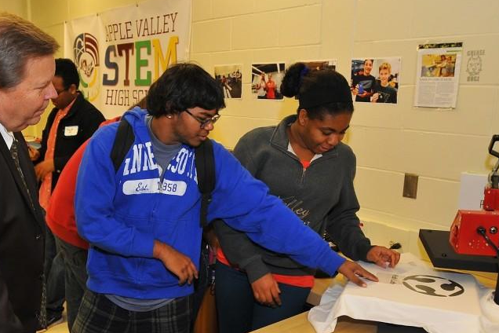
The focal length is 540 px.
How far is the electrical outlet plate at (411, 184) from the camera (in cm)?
239.8
